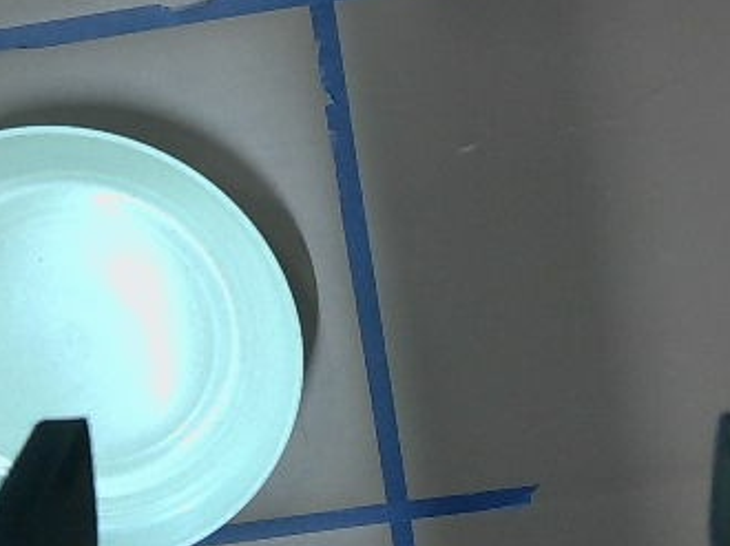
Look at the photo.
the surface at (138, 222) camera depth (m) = 0.424
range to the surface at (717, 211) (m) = 0.435
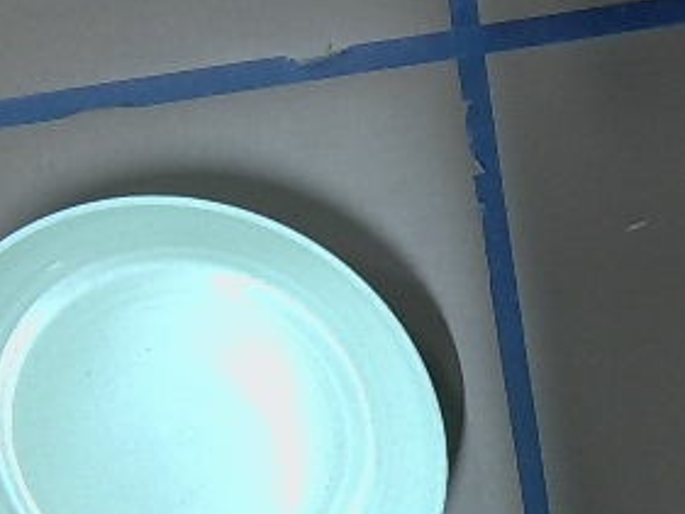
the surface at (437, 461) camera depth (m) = 0.410
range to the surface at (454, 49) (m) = 0.395
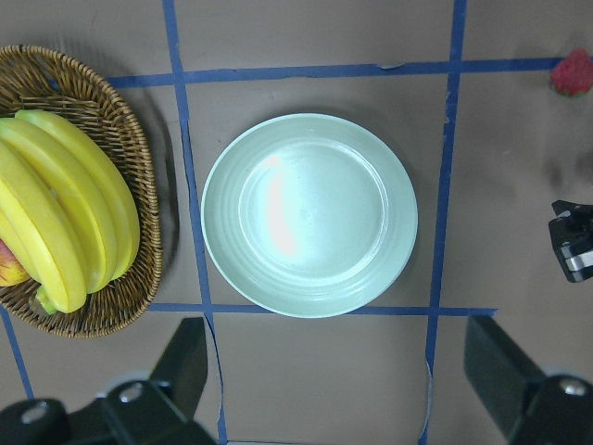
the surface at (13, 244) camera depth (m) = 0.335
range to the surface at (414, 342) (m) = 0.459
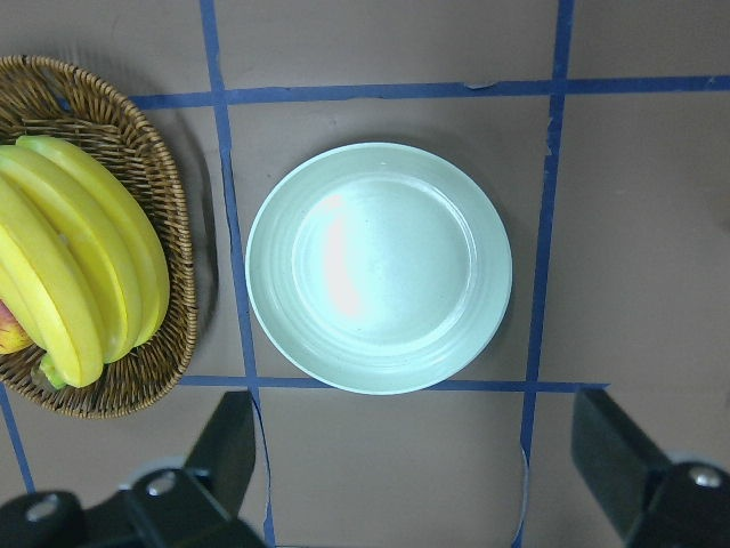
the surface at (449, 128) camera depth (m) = 0.377
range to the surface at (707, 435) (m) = 0.449
